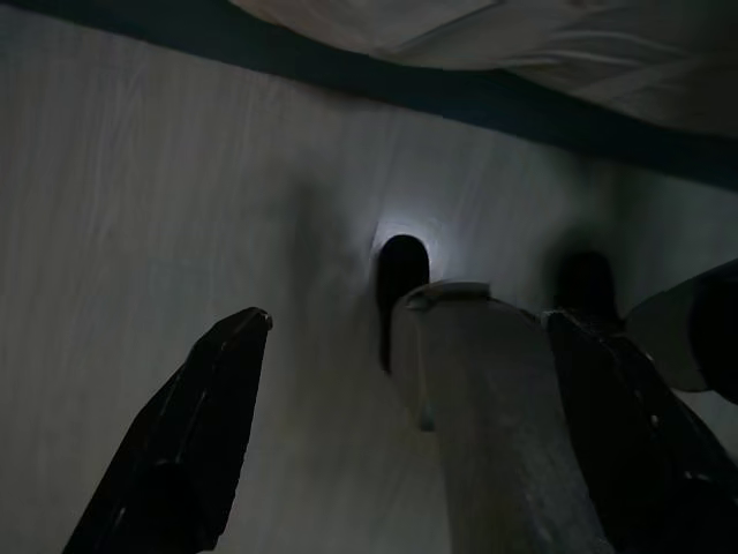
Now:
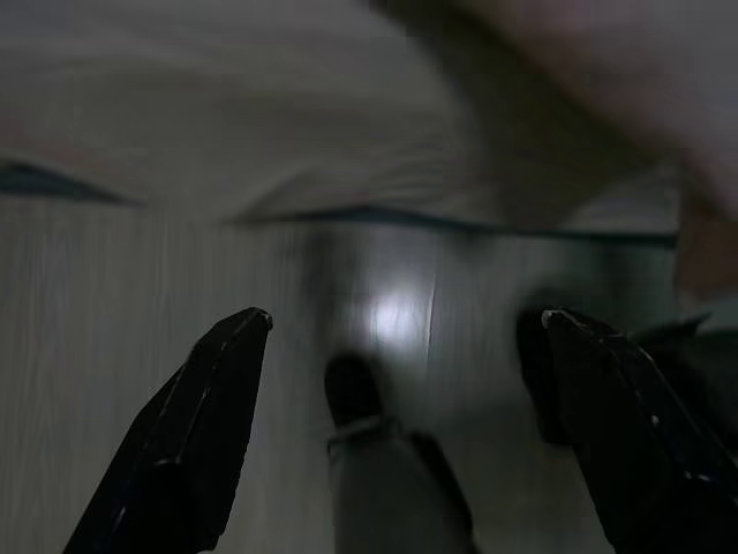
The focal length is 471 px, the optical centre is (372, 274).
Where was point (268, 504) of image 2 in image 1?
[321, 405]
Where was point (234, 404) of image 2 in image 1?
on the gripper
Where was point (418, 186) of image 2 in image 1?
[592, 50]
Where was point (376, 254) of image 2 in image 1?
[465, 165]
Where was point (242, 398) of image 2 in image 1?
on the gripper
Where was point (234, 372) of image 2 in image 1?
on the gripper
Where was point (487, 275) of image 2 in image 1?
[578, 202]
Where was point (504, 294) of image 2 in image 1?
[593, 225]
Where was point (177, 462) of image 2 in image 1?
on the gripper
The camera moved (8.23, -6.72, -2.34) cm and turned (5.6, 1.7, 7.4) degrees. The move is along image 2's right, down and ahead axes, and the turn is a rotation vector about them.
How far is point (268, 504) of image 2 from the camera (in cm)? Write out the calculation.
In image 1: (321, 405)
Lens distortion: small
Without the rotation = (321, 405) rotated by (-5.6, -1.7, -7.4) degrees = (326, 463)
Shift in x = 326 - 268 = 58 px
Pixels from centre = 326 - 372 = -46 px
Depth = (focal length * move right - pixels from centre * move ahead) / shift = (471 * 8.23 - (-46) * (-2.34)) / 58 = (3876.33 - 107.64) / 58 = 3768.69 / 58 = 65.0 cm
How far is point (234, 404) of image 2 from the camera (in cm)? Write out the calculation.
In image 1: it moves with the camera, so can't triangulate
Depth by eye ~ 8.6 cm
